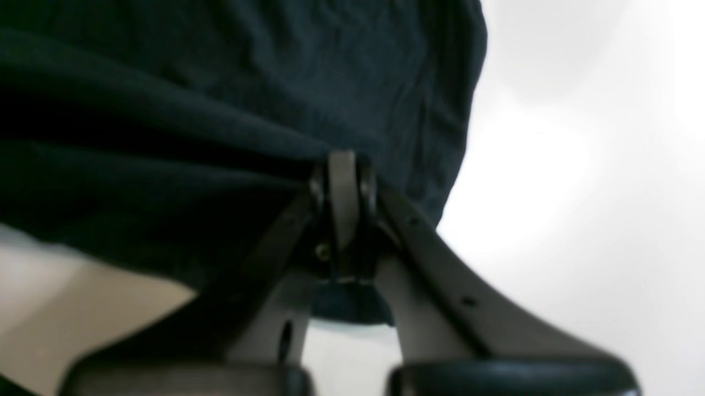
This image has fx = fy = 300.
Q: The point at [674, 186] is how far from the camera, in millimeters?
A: 221 millimeters
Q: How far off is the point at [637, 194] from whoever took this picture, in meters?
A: 0.215 meters
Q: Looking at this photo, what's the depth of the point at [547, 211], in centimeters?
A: 20.2 centimeters
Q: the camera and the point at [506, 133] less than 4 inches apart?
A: No
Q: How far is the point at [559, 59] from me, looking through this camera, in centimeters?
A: 21.9 centimeters
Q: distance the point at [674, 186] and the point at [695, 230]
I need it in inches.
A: 1.4 inches
